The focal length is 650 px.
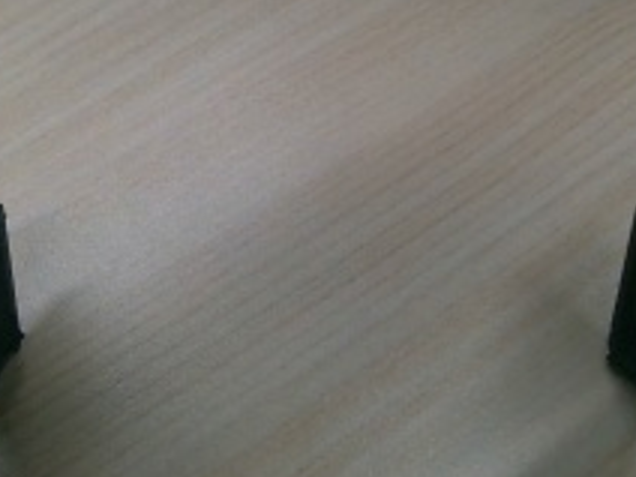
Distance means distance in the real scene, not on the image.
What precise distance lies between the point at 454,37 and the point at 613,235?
0.05 metres

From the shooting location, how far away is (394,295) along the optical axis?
0.349 ft

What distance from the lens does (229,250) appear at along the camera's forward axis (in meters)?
0.11

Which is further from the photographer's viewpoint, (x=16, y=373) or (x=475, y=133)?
(x=475, y=133)

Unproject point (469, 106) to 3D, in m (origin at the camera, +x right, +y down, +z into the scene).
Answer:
(0.027, -0.024, 0.122)

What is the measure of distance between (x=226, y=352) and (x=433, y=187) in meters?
0.04

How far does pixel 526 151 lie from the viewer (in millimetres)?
119

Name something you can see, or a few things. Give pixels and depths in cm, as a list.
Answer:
- counter [340,112]: 11.9 cm

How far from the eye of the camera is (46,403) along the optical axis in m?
0.10

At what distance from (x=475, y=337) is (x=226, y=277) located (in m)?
0.04

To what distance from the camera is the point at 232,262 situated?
10.7 centimetres

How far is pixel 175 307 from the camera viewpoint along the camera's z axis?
0.338 ft

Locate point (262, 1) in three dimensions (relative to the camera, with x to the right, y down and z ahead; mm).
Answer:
(-11, -48, 128)

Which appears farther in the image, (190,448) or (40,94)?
(40,94)

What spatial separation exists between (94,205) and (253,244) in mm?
28

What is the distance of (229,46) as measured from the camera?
12.4cm

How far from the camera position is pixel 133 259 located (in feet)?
0.35
